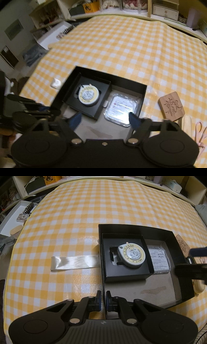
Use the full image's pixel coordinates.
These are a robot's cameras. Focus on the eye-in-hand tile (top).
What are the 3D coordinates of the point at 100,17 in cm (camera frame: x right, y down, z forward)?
(-3.3, -46.3, 49.3)

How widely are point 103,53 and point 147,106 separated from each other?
0.25 meters

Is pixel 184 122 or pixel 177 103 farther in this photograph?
pixel 177 103

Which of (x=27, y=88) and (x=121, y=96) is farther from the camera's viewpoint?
(x=27, y=88)

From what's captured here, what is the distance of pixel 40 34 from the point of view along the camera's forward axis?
1019 mm

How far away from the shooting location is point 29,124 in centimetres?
11.0

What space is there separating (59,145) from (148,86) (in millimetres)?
274

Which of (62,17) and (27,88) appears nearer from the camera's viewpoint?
(27,88)

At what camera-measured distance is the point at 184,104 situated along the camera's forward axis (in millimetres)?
217

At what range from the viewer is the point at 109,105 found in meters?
0.25

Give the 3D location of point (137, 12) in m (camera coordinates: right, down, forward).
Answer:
(0.200, -0.486, 0.435)

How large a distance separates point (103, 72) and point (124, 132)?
0.521ft

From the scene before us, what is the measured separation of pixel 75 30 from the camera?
18.70 inches

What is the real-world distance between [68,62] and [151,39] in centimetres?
36.4

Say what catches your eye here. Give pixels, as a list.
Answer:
- clear plastic case (120,110)

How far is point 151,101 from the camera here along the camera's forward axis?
0.25 meters

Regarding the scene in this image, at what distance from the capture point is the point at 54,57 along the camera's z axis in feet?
1.28

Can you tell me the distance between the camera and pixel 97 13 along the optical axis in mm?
539
